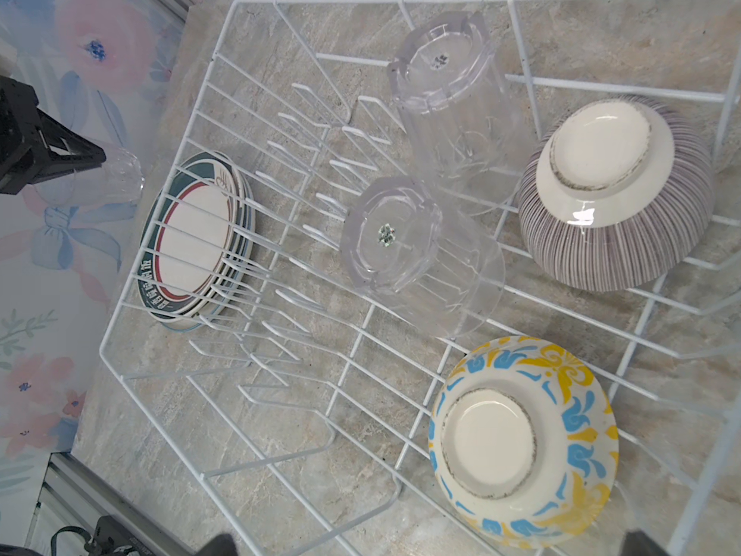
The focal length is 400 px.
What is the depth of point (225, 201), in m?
0.47
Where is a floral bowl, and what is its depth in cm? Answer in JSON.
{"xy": [521, 430], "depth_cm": 20.4}
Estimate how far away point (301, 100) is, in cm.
47.9
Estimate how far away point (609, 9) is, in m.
0.31
